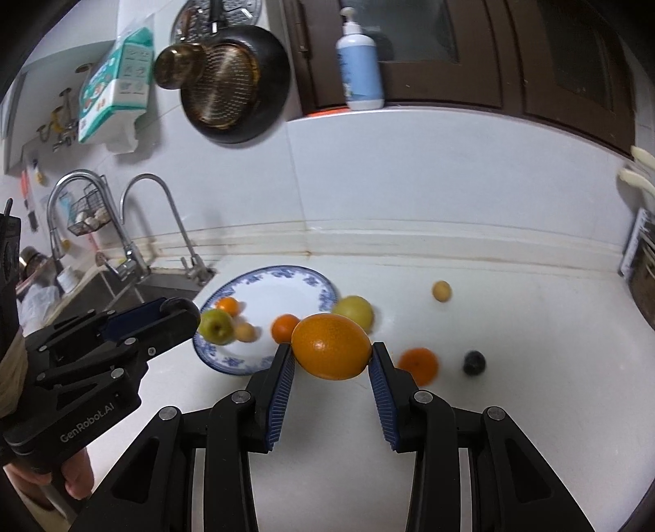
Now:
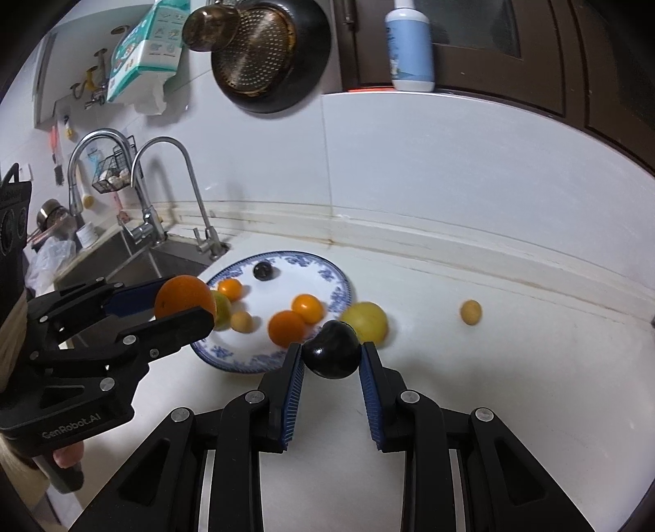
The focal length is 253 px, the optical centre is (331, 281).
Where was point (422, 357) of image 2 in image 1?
[407, 334]
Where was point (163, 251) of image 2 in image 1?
[149, 285]
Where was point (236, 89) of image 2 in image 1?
[208, 123]
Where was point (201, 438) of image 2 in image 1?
on the gripper
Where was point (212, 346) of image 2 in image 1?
[222, 358]
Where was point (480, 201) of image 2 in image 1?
[435, 197]
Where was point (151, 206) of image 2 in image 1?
[131, 243]
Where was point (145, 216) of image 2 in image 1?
[127, 253]
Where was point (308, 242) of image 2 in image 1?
[289, 256]
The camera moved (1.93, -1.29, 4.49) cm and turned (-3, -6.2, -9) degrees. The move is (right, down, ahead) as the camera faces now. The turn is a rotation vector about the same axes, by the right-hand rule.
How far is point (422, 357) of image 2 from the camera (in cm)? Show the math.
Match in image 1: (407, 334)
Lens distortion: too large to triangulate
Depth by eye ≈ 24.0 cm
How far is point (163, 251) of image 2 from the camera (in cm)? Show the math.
Match in image 1: (149, 285)
Lens distortion: too large to triangulate
Depth by eye ≈ 52.5 cm
